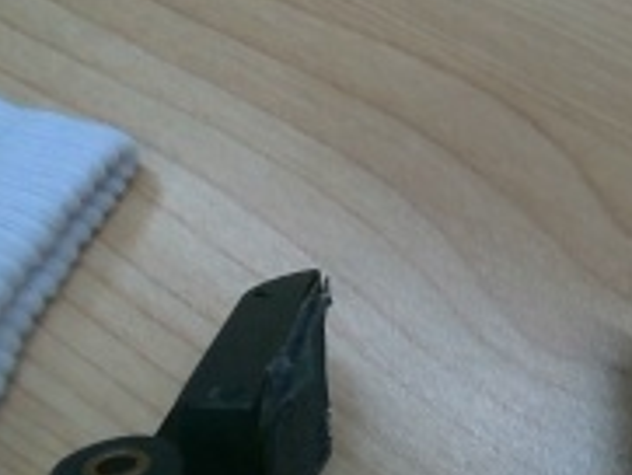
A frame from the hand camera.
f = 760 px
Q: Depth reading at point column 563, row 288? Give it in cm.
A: Approximately 11.6 centimeters.
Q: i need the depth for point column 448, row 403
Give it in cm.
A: Approximately 11.1 centimeters.
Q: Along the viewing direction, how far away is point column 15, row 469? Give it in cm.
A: Its depth is about 11.8 centimeters.
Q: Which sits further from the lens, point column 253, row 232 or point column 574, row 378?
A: Point column 253, row 232 is further away.
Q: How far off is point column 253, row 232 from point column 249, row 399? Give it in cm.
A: About 6.4 centimeters apart.
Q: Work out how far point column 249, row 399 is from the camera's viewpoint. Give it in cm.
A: Around 6.8 centimeters.
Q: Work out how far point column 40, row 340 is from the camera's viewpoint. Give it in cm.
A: I'd say 12.8 centimeters.
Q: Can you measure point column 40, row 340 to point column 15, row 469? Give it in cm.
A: It comes to 2.0 centimeters.
